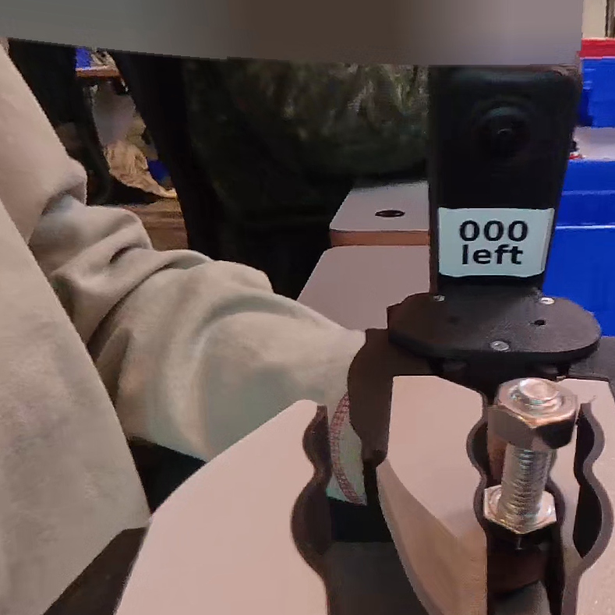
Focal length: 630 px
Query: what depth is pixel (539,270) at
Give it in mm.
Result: 229mm.
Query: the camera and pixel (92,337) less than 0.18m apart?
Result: No.
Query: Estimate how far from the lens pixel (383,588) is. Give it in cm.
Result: 24.4cm.
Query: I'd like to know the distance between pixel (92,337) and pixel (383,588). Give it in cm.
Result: 20.8cm.
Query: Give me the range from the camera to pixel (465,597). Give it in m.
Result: 0.116m.
